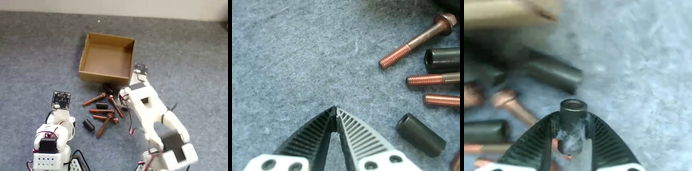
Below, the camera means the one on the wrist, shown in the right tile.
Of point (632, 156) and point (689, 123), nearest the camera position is point (632, 156).
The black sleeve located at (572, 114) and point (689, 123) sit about nine centimetres from each other.
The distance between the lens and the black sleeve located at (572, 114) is eleven centimetres.
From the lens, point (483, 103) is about thirteen centimetres away.
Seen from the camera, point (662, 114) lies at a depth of twelve centimetres.
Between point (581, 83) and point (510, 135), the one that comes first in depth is point (581, 83).
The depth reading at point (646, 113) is twelve centimetres.
